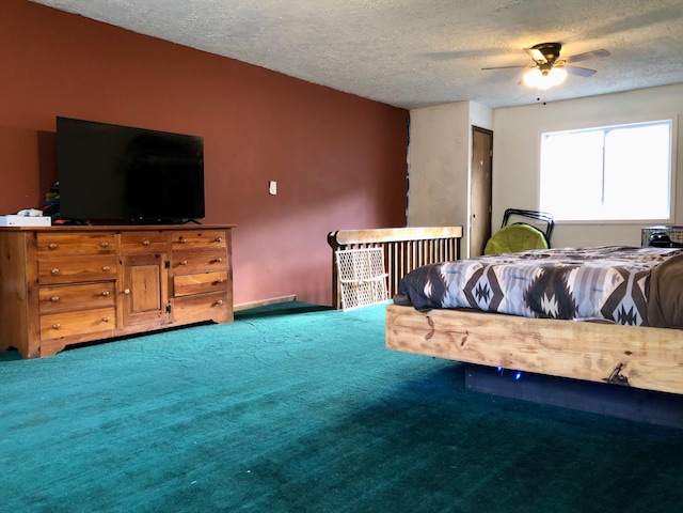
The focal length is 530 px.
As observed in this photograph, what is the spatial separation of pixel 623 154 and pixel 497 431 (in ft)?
17.7

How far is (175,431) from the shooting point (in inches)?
84.0

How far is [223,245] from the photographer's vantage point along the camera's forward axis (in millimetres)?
4398

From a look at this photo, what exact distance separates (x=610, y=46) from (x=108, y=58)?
13.7 feet

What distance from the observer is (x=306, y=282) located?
5.90 metres

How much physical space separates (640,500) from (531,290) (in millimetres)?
892

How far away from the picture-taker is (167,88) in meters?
4.50

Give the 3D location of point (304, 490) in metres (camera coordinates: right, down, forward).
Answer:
(-0.12, 0.73, 1.66)

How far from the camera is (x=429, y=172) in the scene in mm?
7176

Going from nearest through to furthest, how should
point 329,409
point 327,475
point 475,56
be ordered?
point 327,475 → point 329,409 → point 475,56

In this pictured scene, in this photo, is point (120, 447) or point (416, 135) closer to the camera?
point (120, 447)

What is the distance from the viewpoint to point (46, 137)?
377 cm

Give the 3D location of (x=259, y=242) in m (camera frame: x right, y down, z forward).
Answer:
(-0.82, -0.15, 5.31)

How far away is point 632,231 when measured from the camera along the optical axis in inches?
245

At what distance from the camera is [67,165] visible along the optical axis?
3.60m

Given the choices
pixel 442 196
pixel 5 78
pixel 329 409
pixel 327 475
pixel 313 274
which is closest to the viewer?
pixel 327 475

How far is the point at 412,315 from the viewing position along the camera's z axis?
256 cm

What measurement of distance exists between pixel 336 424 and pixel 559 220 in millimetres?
5484

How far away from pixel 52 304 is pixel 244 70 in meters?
2.89

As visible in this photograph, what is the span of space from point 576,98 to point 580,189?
3.66 feet

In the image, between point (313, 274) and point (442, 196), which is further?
point (442, 196)

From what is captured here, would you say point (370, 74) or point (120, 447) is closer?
point (120, 447)

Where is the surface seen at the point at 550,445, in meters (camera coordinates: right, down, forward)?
(0.78, 0.70, 1.97)
